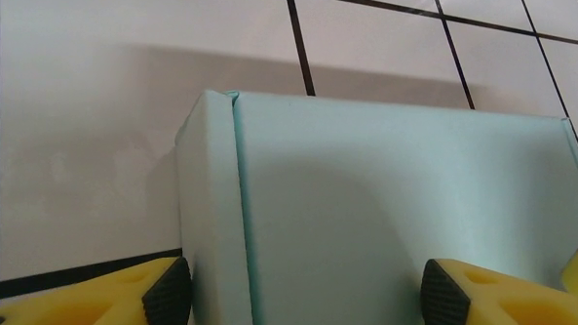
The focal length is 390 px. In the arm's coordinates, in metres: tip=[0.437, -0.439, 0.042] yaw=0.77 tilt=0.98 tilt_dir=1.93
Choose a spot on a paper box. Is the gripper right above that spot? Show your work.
Paper box: at (381, 212)
Going straight down, the gripper lands at: (307, 276)
Error right in the image ≈ 0.014 m
Error up in the image ≈ 0.016 m
Image right, in the arm's axes = (cos(yaw), sin(yaw)) = (cos(0.77), sin(0.77)) = (0.718, 0.696)
Image up, in the arm's axes = (-sin(yaw), cos(yaw)) = (-0.696, 0.718)
Move = error right × image right + error up × image up = 0.014 × (0.718, 0.696) + 0.016 × (-0.696, 0.718) = (-0.001, 0.021) m
New position = tip + move = (0.437, -0.439) + (-0.001, 0.021) = (0.436, -0.418) m
Length of the move = √((-0.001)² + 0.021²) = 0.021 m
Lined up (within 0.02 m)? 0.021 ≥ 0.02, so no
